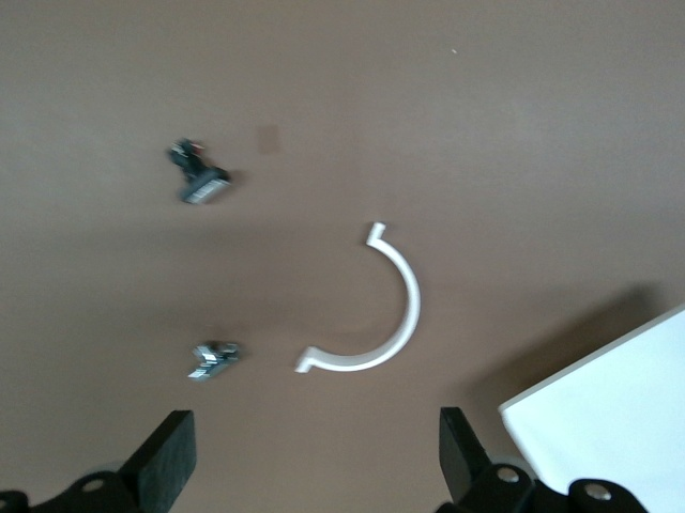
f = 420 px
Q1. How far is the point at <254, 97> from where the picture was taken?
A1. About 43.3 cm

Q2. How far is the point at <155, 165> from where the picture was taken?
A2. About 44.7 cm

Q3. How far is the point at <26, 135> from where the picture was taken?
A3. About 44.1 cm

